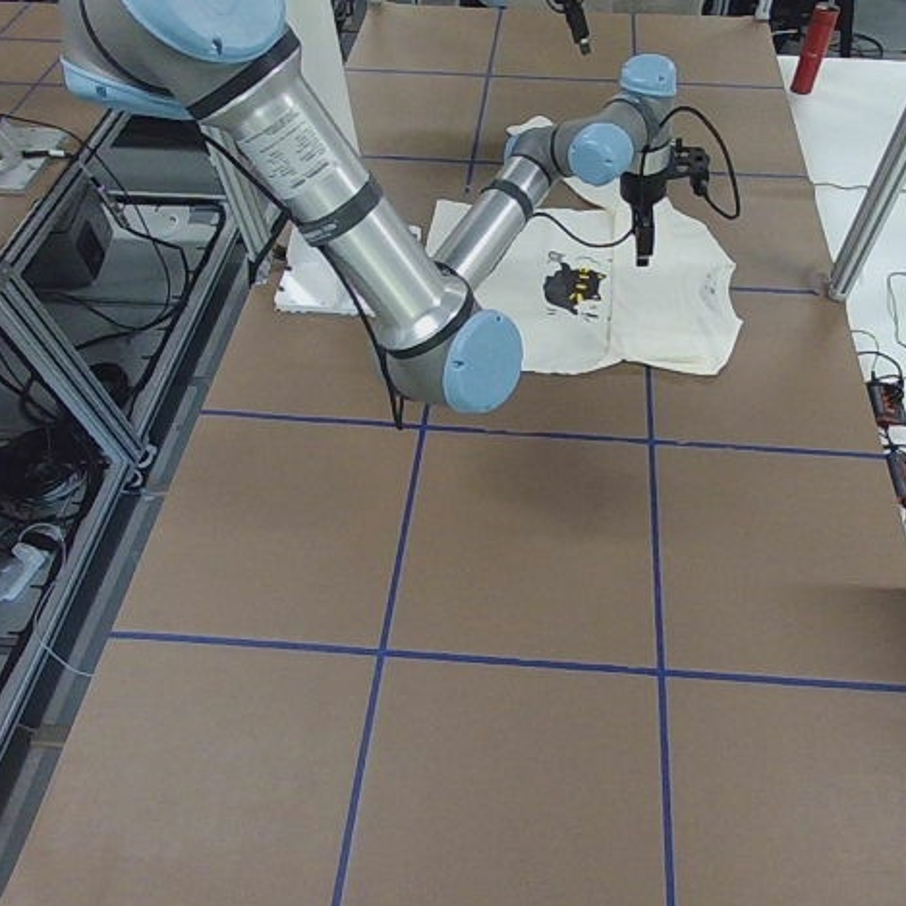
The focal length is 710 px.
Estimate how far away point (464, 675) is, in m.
1.005
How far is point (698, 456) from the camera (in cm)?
122.3
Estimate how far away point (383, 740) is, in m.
0.953
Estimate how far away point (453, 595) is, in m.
1.074
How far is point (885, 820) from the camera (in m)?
0.900
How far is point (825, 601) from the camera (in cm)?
106.7
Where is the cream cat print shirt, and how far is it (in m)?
(576, 292), 1.452 m
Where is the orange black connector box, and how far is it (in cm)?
(889, 404), 137.7 cm
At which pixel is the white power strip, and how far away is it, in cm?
(12, 582), 184.6 cm
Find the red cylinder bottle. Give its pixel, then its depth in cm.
(820, 33), 195.8 cm
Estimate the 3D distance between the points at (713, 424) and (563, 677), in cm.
53.1
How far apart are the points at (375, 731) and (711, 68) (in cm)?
189.7
